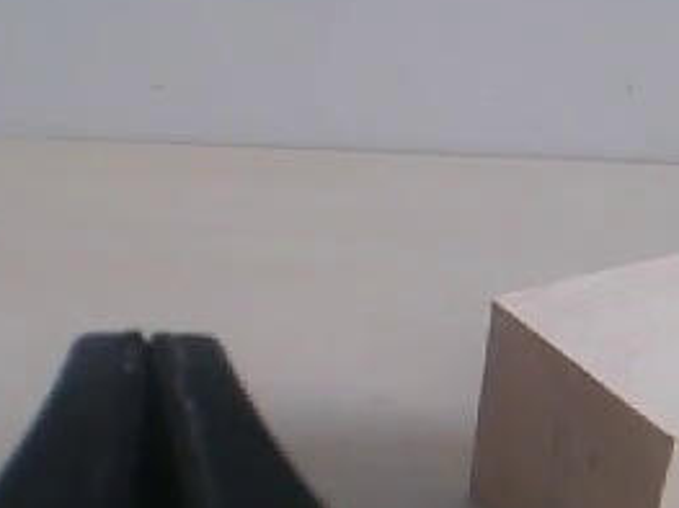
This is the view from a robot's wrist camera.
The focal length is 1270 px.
How far is the spot at (406, 58) from me, looking through this camera?
a: 19.2 centimetres
b: 36.5 centimetres
c: 69.3 centimetres
=> c
Is it the case that the spot at (153, 37) is closer to the camera than the large wooden cube at (664, 444)?
a: Yes
b: No
=> b
Need the farther of the spot at (336, 318) and the spot at (401, 210) from the camera.
a: the spot at (336, 318)
b: the spot at (401, 210)
=> b
